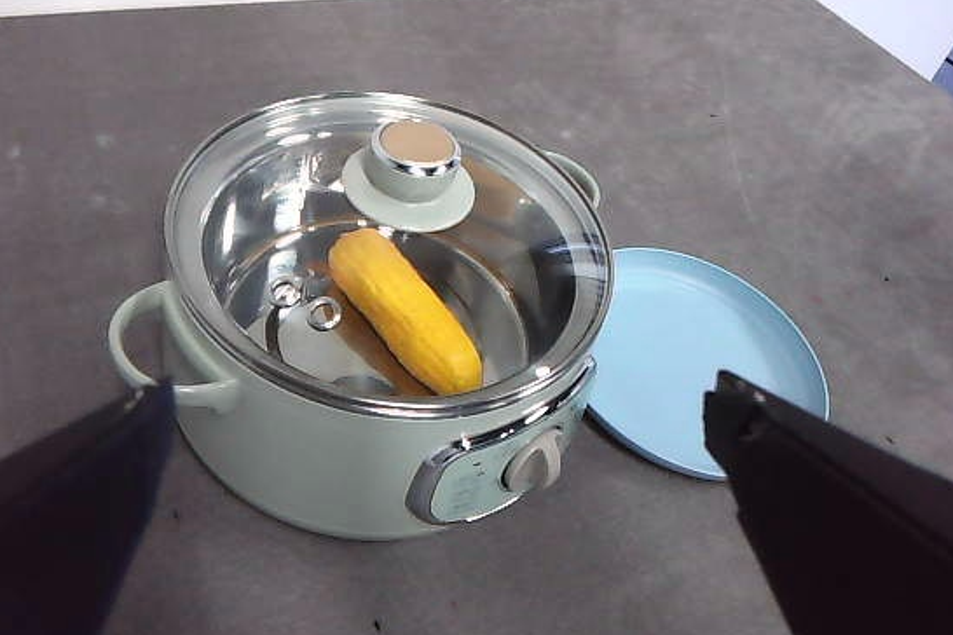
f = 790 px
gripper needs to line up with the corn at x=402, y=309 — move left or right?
left
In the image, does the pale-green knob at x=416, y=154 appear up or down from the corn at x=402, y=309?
up
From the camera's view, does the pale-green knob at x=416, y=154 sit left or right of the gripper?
left
